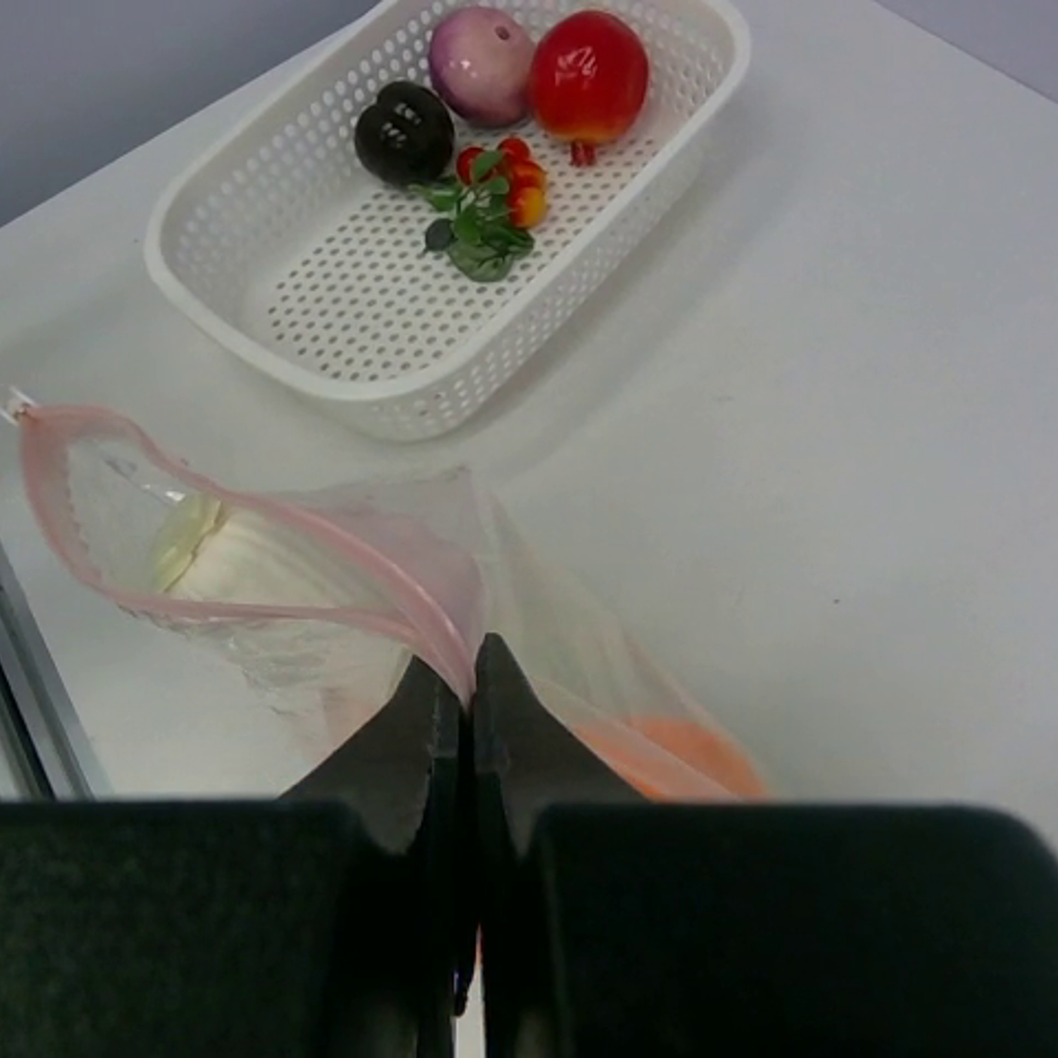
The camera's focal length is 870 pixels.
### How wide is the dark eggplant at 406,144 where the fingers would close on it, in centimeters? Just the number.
6.1

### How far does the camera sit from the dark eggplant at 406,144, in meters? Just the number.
0.555

